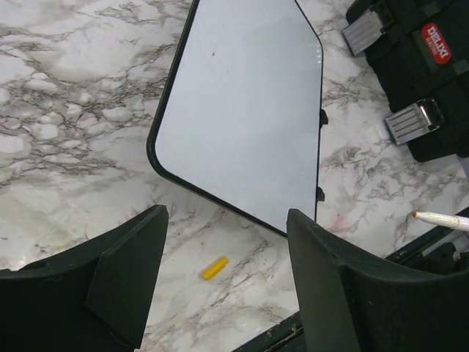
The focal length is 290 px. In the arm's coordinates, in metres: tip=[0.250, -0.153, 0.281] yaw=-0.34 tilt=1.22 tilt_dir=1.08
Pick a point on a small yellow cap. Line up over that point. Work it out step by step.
Small yellow cap: pixel (217, 267)
Spot straight below the gripper: (160, 250)
Gap right in the picture ≈ 0.079 m
Gap up in the picture ≈ -0.021 m
Picture right, in the arm's axes = (cos(yaw), sin(yaw)) = (cos(-0.34), sin(-0.34)) = (0.943, -0.333)
Picture up, in the arm's axes = (-sin(yaw), cos(yaw)) = (0.333, 0.943)
Move = gap right × picture right + gap up × picture up = 0.079 × (0.943, -0.333) + (-0.021) × (0.333, 0.943) = (0.068, -0.046) m
Target = tip + move = (0.250, -0.153) + (0.068, -0.046) = (0.318, -0.199) m
Length of the move = √(0.068² + (-0.046)²) = 0.082 m
Already lined up (within 0.02 m)? 0.082 ≥ 0.02, so no
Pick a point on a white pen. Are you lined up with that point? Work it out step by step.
White pen: pixel (435, 218)
Spot straight below the gripper: (160, 250)
Gap right in the picture ≈ 0.155 m
Gap up in the picture ≈ 0.007 m
Picture right, in the arm's axes = (cos(yaw), sin(yaw)) = (cos(-0.34), sin(-0.34)) = (0.943, -0.333)
Picture up, in the arm's axes = (-sin(yaw), cos(yaw)) = (0.333, 0.943)
Move = gap right × picture right + gap up × picture up = 0.155 × (0.943, -0.333) + 0.007 × (0.333, 0.943) = (0.148, -0.045) m
Target = tip + move = (0.250, -0.153) + (0.148, -0.045) = (0.398, -0.198) m
Length of the move = √(0.148² + (-0.045)²) = 0.155 m
Lined up (within 0.02 m)? 0.155 ≥ 0.02, so no
